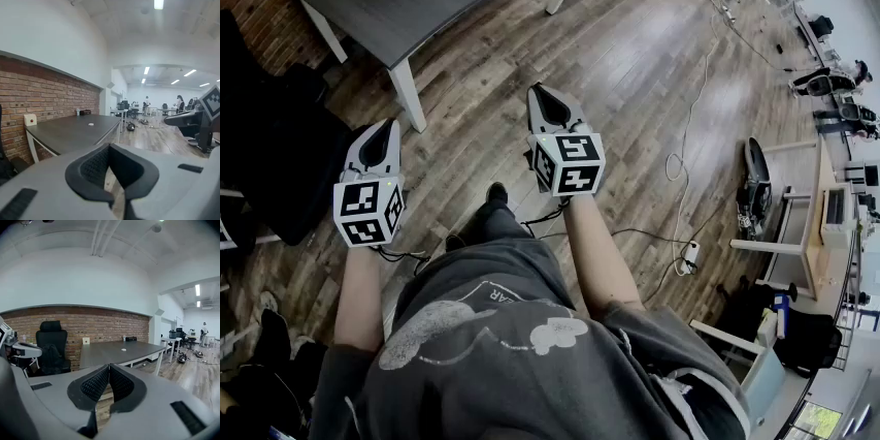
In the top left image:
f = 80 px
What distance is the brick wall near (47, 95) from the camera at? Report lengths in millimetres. Close to 833 millimetres.
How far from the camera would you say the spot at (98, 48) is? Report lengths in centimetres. Depth: 169.2 centimetres.
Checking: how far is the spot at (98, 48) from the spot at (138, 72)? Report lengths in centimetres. Around 361.1 centimetres.
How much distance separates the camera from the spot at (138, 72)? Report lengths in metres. It's 4.499 metres away.
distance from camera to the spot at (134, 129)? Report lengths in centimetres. I'd say 286.3 centimetres.
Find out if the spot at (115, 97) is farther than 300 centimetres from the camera yep
